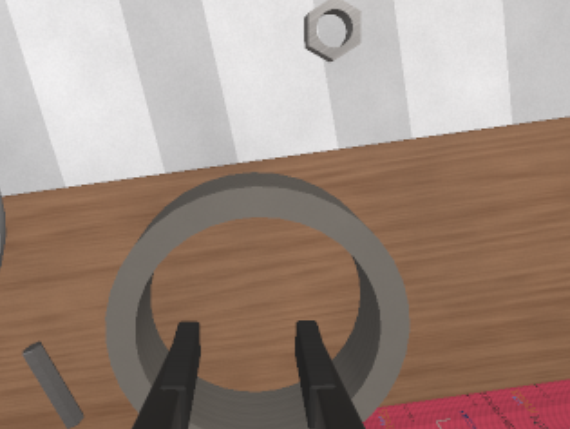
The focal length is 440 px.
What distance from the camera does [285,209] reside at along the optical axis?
12.6 centimetres

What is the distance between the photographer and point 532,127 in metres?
0.15

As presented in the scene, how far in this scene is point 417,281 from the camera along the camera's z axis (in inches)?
6.46

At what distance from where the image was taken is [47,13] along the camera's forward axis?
0.419ft

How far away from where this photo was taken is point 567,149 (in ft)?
0.51

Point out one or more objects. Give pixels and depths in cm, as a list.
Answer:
- nut (346,17): 13.3 cm

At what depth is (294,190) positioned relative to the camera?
0.12m
